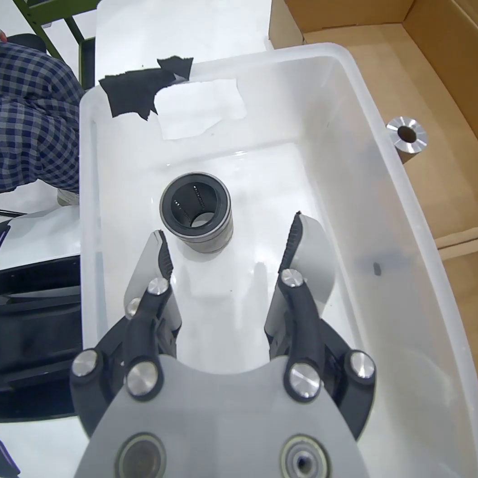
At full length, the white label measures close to 7.0 cm.
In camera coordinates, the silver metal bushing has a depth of 18.6 cm.
